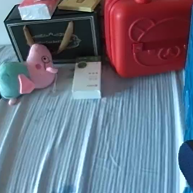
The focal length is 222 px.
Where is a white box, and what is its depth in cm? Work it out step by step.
Position in the image: (87, 79)
Edges: (73, 78), (101, 78)
Size in the image = 101 − 73 = 28 px
True size ≈ 7.8 cm
Distance = focal length × true size / size in the image = 222 × 7.8 / 28 = 61.8 cm
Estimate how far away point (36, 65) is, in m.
0.62
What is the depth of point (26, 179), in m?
0.46
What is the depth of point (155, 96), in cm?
58.2
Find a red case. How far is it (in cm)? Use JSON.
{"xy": [146, 32], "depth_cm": 51.1}
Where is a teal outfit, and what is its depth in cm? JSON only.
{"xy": [9, 79], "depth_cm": 59.1}
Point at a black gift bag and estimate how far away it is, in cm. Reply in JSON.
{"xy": [53, 36], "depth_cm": 64.0}
